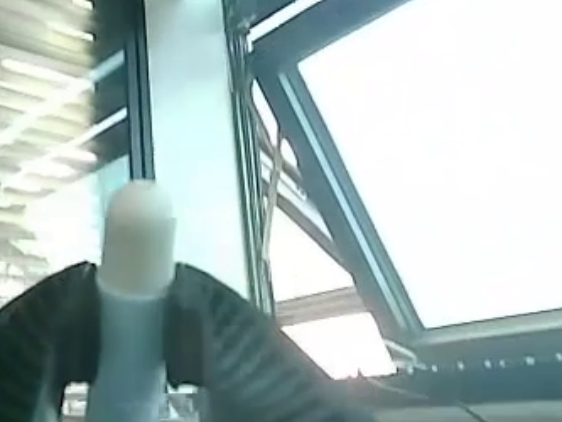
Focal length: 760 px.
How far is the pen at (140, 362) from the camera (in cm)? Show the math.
Real span ~ 1.1 cm
Endpoints: (98, 359), (165, 365)
Span in the image = sqrt((165 - 98)**2 + (365 - 359)**2) = 67 px
Distance from the camera = focal length * real span / span in the image = 760 * 1.1 / 67 = 12.5 cm
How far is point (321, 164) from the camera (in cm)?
103.8
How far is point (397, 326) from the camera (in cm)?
102.0
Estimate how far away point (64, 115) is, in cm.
89.2
